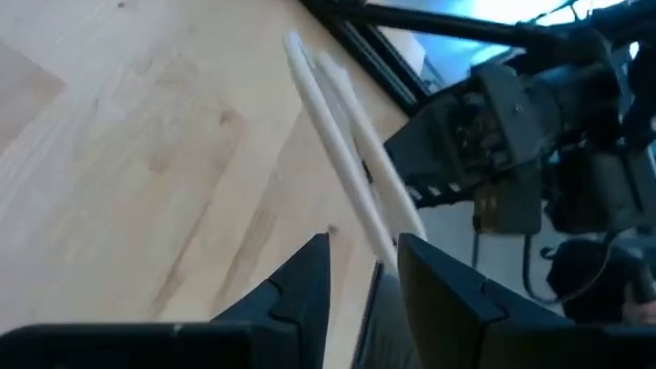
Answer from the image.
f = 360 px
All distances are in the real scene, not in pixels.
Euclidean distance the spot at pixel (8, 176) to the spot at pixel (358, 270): 33.4cm.
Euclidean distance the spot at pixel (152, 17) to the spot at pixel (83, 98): 10.7cm.
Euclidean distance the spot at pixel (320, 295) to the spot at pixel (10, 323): 25.3cm.
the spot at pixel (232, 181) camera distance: 34.9cm.
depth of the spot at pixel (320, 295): 8.0cm.
